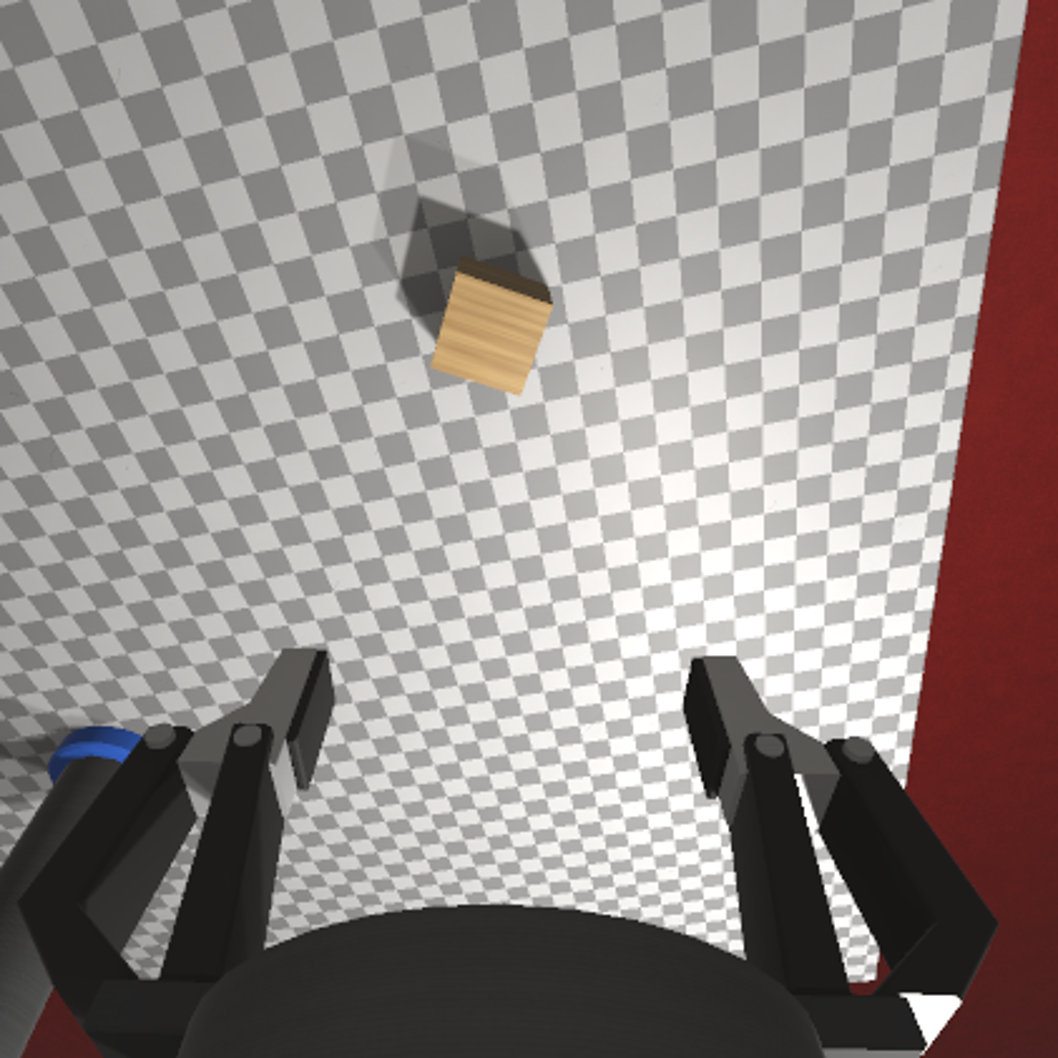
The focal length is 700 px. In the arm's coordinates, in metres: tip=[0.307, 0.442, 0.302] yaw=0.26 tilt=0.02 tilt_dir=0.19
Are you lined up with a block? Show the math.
Block: at (491, 325)
Going straight down, the gripper lands at: (503, 342)
Error right in the image ≈ -0.006 m
Error up in the image ≈ 0.008 m
Image right, in the arm's axes = (cos(yaw), sin(yaw)) = (cos(0.26), sin(0.26)) = (0.966, 0.257)
Image up, in the arm's axes = (-sin(yaw), cos(yaw)) = (-0.257, 0.966)
Move = error right × image right + error up × image up = -0.006 × (0.966, 0.257) + 0.008 × (-0.257, 0.966) = (-0.008, 0.006) m
Goal = tip + move = (0.307, 0.442) + (-0.008, 0.006) = (0.299, 0.448) m
Distance to move = √((-0.008)² + 0.006²) = 0.010 m
Lined up (within 0.02 m)? 0.010 < 0.02, so yes
